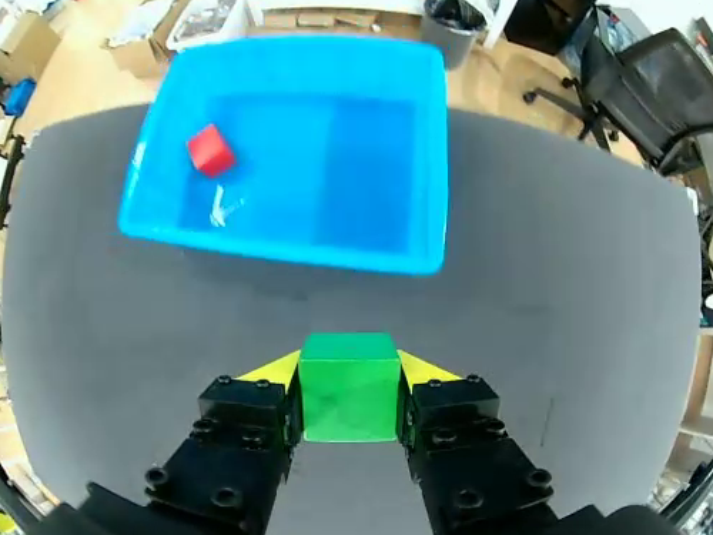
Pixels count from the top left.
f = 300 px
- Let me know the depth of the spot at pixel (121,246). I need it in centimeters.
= 23.4
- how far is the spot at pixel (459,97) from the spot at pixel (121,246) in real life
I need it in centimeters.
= 117.8
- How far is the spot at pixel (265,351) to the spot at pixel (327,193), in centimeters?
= 13.6
